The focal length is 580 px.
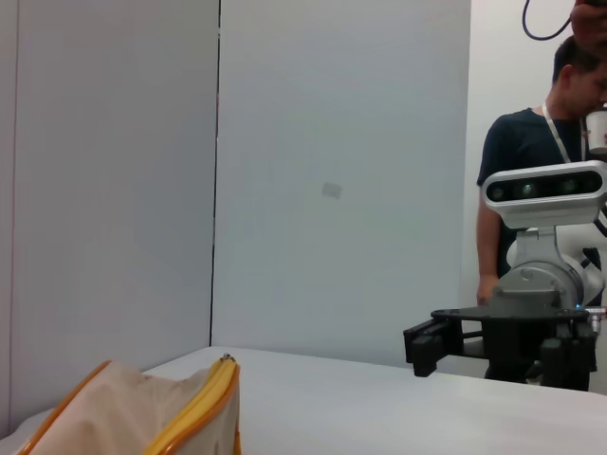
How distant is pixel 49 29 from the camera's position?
635mm

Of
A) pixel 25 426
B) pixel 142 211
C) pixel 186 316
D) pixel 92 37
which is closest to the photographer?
pixel 25 426

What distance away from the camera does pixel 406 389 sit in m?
0.766

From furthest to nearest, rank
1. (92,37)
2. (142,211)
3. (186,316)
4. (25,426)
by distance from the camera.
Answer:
(186,316) → (142,211) → (92,37) → (25,426)

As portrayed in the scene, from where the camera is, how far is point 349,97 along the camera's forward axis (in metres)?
0.930

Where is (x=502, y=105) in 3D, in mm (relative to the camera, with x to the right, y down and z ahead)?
(607, -371, 1728)

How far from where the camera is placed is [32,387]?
63.5 cm

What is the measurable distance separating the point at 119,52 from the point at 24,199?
0.242m

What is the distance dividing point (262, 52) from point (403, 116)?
25.9 centimetres

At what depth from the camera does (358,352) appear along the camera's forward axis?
3.056 feet

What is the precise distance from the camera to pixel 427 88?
898 millimetres

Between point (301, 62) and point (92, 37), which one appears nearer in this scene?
point (92, 37)

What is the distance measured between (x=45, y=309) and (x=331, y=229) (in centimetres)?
45.7

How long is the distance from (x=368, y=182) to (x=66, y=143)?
0.459m

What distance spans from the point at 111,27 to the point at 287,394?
509mm

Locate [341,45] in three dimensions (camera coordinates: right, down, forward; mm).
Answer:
(71, -297, 929)

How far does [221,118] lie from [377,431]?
59.5 cm

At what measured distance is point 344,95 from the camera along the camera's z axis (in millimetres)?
932

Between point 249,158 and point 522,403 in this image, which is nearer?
point 522,403

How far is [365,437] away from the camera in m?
0.595

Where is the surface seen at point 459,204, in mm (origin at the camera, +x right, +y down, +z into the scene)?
(248, -40, 888)

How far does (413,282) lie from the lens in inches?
35.68

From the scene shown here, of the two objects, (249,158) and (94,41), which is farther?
(249,158)
